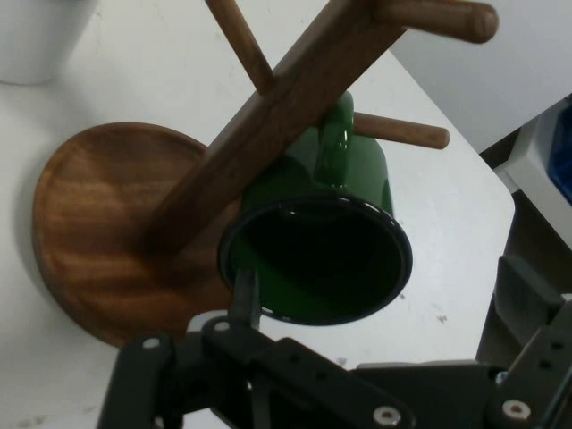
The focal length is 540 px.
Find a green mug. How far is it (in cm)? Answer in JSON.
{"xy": [320, 239], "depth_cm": 31.7}
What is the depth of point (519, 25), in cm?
95.8
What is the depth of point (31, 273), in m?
0.277
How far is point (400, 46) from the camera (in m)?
1.053
